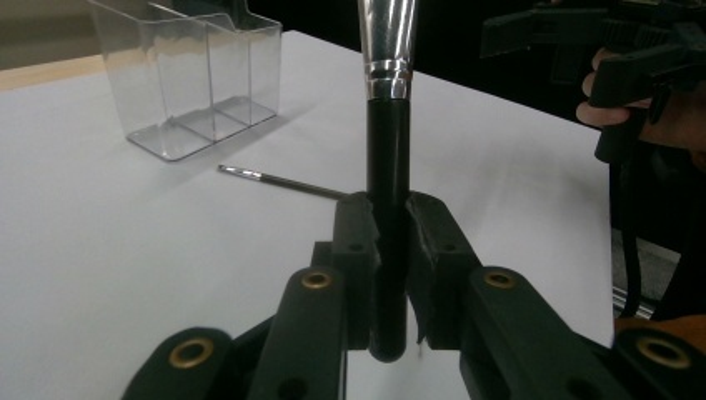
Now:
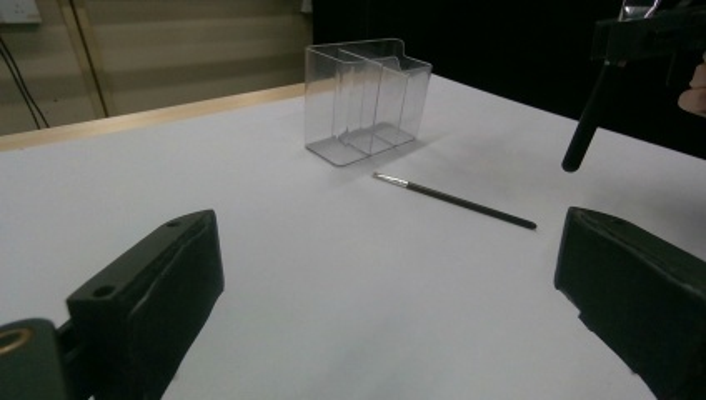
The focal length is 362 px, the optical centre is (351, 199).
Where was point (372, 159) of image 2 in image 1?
[218, 146]
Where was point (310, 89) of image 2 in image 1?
[111, 62]
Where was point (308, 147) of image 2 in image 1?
[130, 138]
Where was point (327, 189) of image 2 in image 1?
[152, 196]
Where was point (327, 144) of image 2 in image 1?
[156, 132]
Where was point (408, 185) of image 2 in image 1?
[263, 178]
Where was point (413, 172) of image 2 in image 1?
[271, 159]
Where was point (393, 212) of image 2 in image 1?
[242, 218]
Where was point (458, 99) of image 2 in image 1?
[330, 61]
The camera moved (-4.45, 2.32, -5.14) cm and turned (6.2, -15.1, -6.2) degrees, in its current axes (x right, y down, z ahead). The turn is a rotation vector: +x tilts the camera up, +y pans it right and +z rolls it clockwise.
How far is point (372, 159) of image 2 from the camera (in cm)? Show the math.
Match in image 1: (218, 146)
Lens distortion: small
Without the rotation = (218, 146) rotated by (-6.2, 15.1, 6.2) degrees = (324, 179)
Parallax in x = 324 - 372 = -48 px
Pixels from centre = 324 - 351 = -27 px
Depth = (focal length * move right - pixels from centre * move ahead) / parallax = (362 * (-4.45) - (-27) * (-5.14)) / (-48) = (-1610.9 - 138.78) / (-48) = -1749.68 / (-48) = 36.5 cm
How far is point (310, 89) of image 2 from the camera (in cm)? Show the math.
Match in image 1: (111, 62)
Lens distortion: small
Without the rotation = (111, 62) rotated by (-6.2, 15.1, 6.2) degrees = (247, 102)
Parallax in x = 247 - 310 = -63 px
Pixels from centre = 247 - 351 = -104 px
Depth = (focal length * move right - pixels from centre * move ahead) / parallax = (362 * (-4.45) - (-104) * (-5.14)) / (-63) = (-1610.9 - 534.56) / (-63) = -2145.46 / (-63) = 34.1 cm
